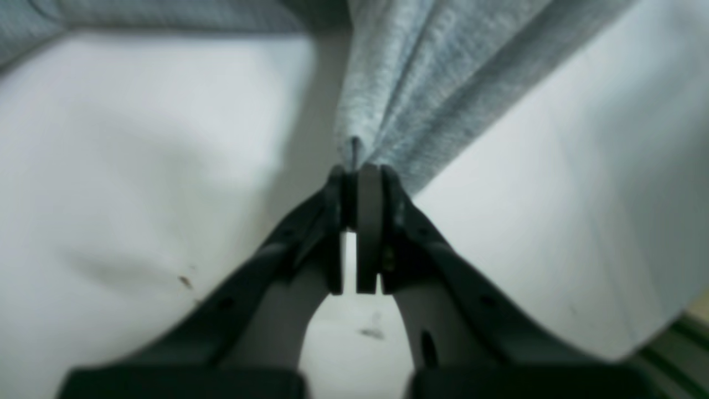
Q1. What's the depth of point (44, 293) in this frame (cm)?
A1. 21.3 cm

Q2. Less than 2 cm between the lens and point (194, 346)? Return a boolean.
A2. false

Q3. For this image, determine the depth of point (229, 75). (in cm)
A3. 19.2 cm

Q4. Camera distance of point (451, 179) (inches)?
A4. 7.0 in

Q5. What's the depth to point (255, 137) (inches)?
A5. 7.5 in

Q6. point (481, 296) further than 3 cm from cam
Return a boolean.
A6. true

